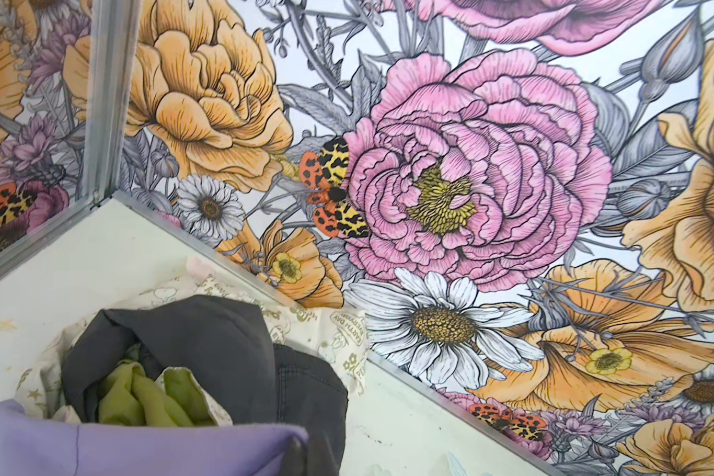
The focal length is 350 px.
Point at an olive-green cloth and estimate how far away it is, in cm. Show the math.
Pixel: (134, 402)
Edge pixels: (98, 391), (203, 395)
Apparent size = √((203 - 98)² + (395 - 391)²) = 105 px
Actual size ≈ 10.1 cm
Depth = focal length × actual size / apparent size = 350 × 10.1 / 105 = 33.7 cm
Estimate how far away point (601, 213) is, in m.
0.446
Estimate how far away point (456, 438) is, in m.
0.646
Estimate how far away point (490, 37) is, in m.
0.381
